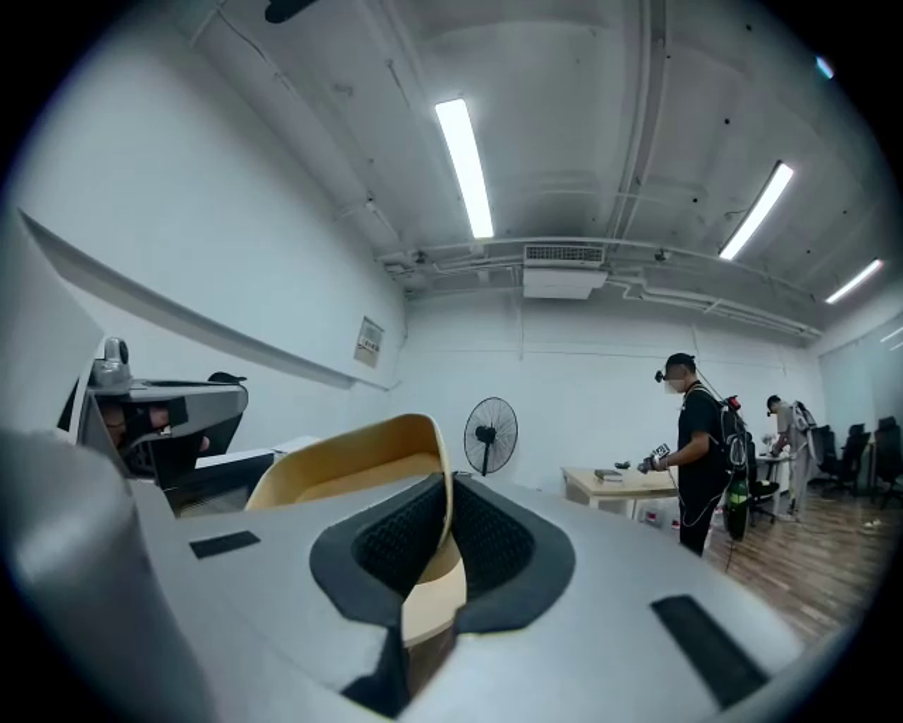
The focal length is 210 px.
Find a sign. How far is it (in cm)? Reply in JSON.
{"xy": [368, 339], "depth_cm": 252.7}
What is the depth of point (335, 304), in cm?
196.8
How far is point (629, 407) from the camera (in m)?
2.12
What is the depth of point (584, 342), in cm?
247.5
